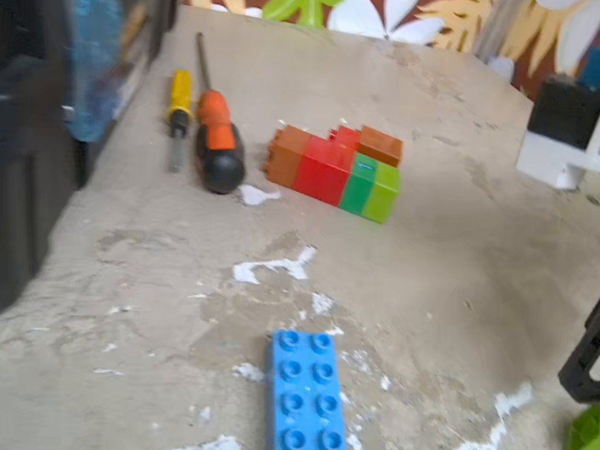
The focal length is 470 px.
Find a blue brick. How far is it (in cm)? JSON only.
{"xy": [308, 443], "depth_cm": 19.5}
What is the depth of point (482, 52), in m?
0.882
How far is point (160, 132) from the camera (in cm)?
34.8
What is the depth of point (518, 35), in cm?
85.2
